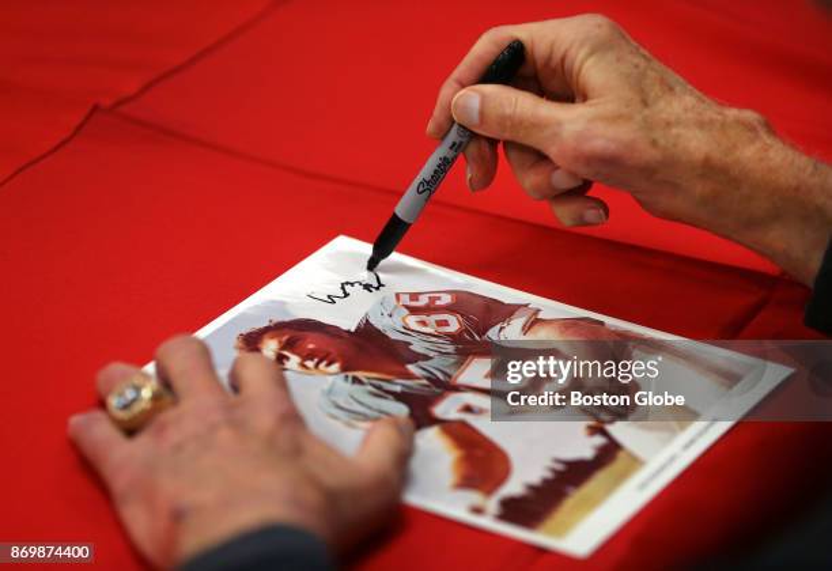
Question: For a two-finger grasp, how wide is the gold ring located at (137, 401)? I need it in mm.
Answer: About 27 mm.

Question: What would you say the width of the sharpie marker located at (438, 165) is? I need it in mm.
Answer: Best guess: 10 mm.

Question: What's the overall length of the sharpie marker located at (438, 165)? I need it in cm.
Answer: Somewhere around 14.3 cm.

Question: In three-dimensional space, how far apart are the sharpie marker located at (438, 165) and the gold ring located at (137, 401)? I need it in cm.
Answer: 22.4 cm or so.

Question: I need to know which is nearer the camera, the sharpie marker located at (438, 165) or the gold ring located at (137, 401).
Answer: The gold ring, it seems.

